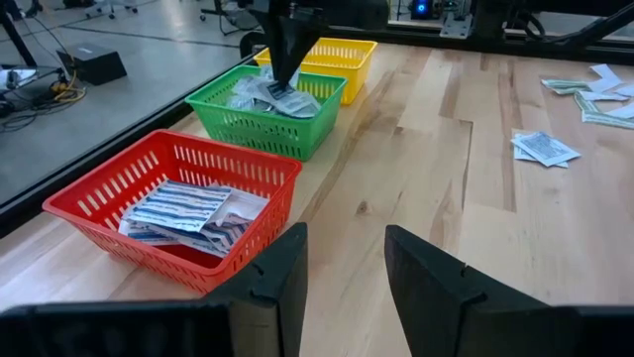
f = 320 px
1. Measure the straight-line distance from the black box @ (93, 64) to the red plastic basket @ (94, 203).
About 3121 mm
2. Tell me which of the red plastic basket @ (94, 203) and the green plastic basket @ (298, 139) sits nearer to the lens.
The red plastic basket
